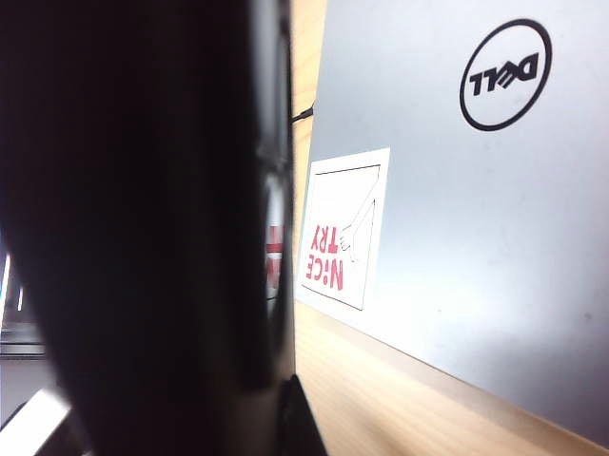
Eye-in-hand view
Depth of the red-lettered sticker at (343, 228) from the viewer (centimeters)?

Approx. 25.0 cm

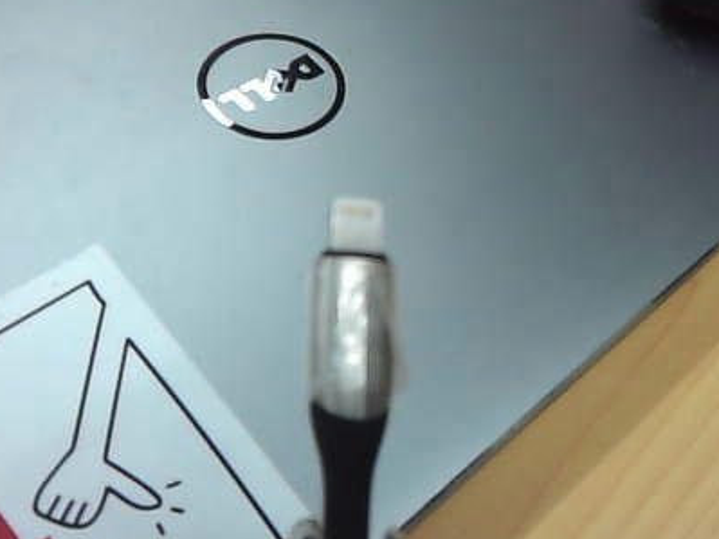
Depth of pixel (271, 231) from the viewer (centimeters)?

Approx. 20.3 cm

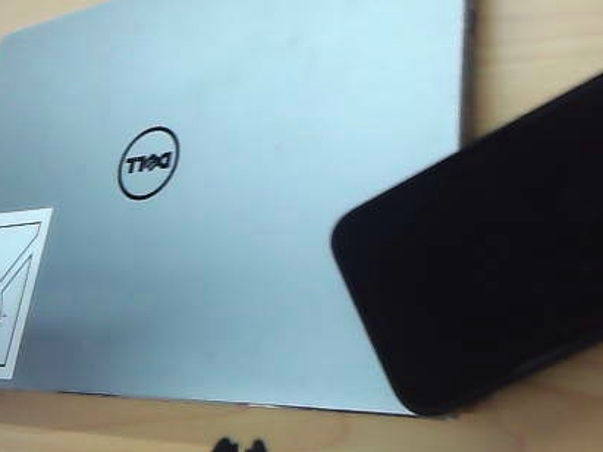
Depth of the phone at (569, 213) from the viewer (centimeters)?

Approx. 22.2 cm

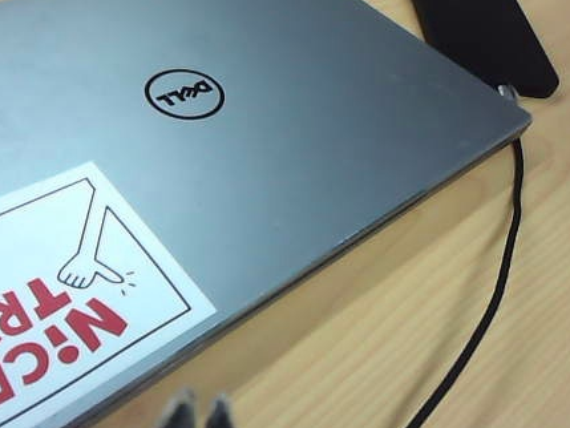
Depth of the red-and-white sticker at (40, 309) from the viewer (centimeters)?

Approx. 20.8 cm

